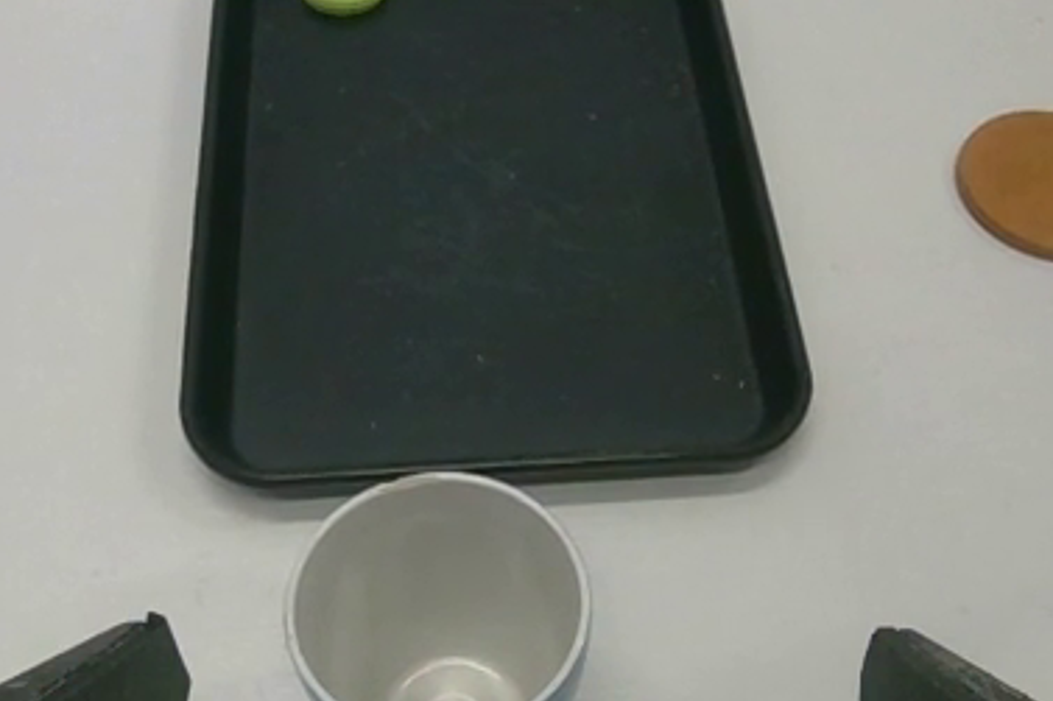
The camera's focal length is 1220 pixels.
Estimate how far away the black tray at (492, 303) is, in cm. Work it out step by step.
Physical size ~ 24.3 cm
Opposite edges: (200, 198), (764, 184)
Size in pixels = sqrt((764 - 200)**2 + (198 - 184)**2) = 564 px
Distance = focal length * physical size / size in pixels = 1220 * 24.3 / 564 = 52.6 cm
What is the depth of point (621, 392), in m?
0.488
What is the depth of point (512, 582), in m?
0.373
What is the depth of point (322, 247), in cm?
52.0
